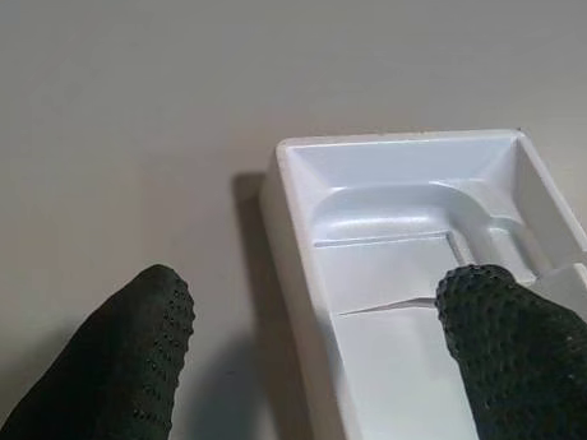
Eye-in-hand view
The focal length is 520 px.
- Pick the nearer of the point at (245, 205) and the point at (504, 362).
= point at (504, 362)
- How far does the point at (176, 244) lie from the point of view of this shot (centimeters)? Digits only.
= 17.8
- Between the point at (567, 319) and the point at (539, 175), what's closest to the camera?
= point at (567, 319)
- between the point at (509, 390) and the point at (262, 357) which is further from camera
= point at (262, 357)
